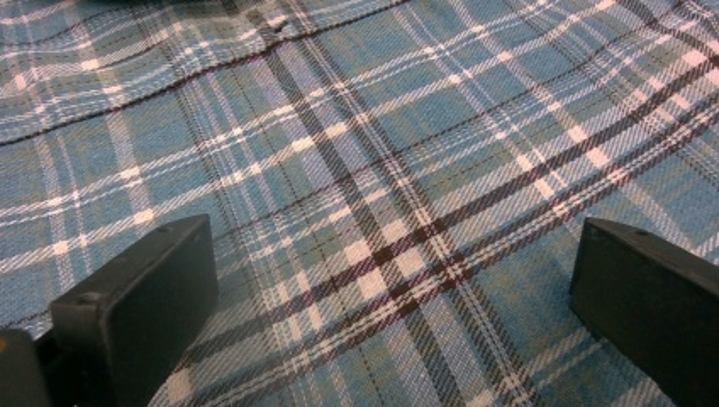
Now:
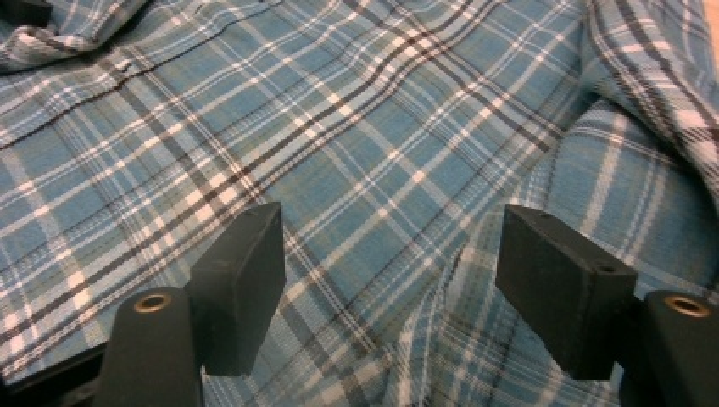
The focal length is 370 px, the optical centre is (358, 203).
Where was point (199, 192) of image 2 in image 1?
[365, 245]
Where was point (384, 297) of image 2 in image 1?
out of view
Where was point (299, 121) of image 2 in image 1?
[524, 161]
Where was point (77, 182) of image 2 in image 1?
[195, 183]
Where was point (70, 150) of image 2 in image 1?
[192, 131]
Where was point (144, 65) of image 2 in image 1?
[304, 27]
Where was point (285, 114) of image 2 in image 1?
[501, 143]
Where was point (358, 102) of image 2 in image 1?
[619, 148]
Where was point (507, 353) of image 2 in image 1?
out of view
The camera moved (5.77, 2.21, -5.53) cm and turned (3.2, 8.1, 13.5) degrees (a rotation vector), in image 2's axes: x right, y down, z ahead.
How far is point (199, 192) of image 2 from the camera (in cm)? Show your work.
In image 1: (365, 245)
Lens distortion: small
Without the rotation = (365, 245) rotated by (-3.2, -8.1, -13.5) degrees = (325, 270)
Parallax in x = 325 − 199 = 126 px
Pixels from centre = 325 − 358 = -33 px
Depth = (focal length × move right − pixels from centre × move ahead) ÷ parallax = (370 × 5.77 − (-33) × (-5.53)) ÷ 126 = (2134.9 − 182.49) ÷ 126 = 1952.41 ÷ 126 = 15.5 cm
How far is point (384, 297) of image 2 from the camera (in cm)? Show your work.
In image 1: out of view, so can't triangulate
Depth ≈ 13.1 cm
